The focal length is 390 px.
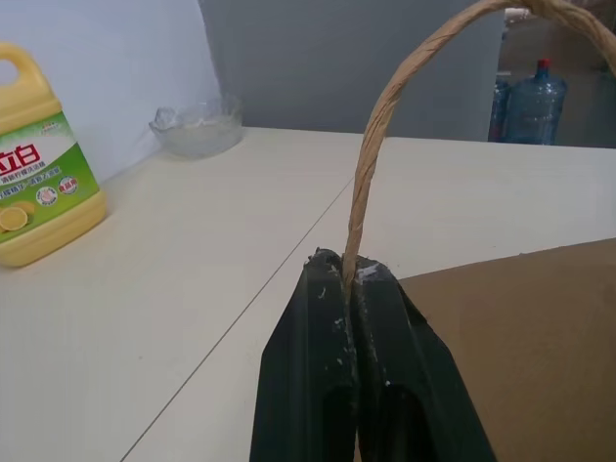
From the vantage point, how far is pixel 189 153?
0.645m

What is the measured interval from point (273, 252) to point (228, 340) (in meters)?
0.115

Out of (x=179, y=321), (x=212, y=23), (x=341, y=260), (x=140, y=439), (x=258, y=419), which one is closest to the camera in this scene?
(x=258, y=419)

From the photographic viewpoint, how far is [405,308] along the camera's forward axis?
71mm

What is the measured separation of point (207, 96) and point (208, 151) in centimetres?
17.0

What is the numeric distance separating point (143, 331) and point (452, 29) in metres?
0.336

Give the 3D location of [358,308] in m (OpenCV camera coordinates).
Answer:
(0.009, 0.014, 0.070)

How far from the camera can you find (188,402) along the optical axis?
0.270 m

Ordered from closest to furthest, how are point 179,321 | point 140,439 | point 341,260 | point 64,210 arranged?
point 341,260 → point 140,439 → point 179,321 → point 64,210

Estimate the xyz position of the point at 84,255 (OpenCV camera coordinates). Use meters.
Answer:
(-0.264, 0.029, 0.449)

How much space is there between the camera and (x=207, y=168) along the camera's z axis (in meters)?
0.608

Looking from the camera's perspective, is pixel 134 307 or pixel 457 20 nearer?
pixel 457 20

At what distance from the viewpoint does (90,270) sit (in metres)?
0.424

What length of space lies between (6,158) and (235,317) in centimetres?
29.8

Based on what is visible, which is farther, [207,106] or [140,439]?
[207,106]

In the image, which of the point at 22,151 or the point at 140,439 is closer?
the point at 140,439

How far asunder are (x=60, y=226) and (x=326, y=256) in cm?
47.5

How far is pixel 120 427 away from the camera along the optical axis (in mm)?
261

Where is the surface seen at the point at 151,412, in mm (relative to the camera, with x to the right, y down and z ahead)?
(-110, 128, 267)

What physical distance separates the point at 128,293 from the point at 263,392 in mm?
365

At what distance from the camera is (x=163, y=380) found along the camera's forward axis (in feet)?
0.947

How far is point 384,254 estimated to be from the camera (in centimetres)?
37.0

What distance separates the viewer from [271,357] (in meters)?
0.065
